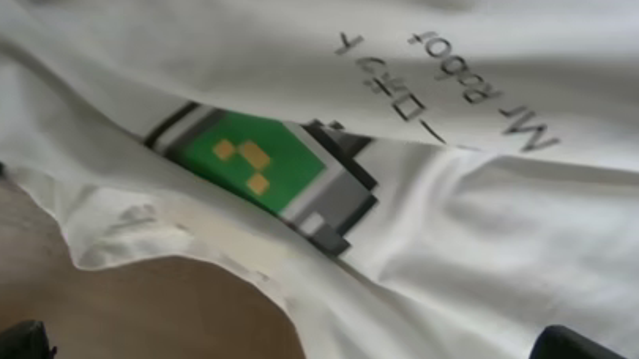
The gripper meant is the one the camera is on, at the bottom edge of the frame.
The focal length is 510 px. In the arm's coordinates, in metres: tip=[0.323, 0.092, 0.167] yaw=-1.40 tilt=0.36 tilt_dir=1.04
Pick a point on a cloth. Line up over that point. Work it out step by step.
Cloth: at (541, 29)
Going straight down, the gripper lands at: (389, 165)
Gap right in the image ≈ 0.065 m
Gap up in the image ≈ 0.067 m
Image right, in the arm's axes = (cos(yaw), sin(yaw)) = (cos(-1.40), sin(-1.40)) = (0.170, -0.985)
Image up, in the arm's axes = (-sin(yaw), cos(yaw)) = (0.985, 0.170)
Move = gap right · image right + gap up · image up = 0.065 · (0.170, -0.985) + 0.067 · (0.985, 0.170) = (0.077, -0.053) m
Target = tip + move = (0.323, 0.092) + (0.077, -0.053) = (0.400, 0.039) m
Distance to move = √(0.077² + (-0.053)²) = 0.093 m
Lined up already (within 0.02 m)? 0.093 ≥ 0.02, so no
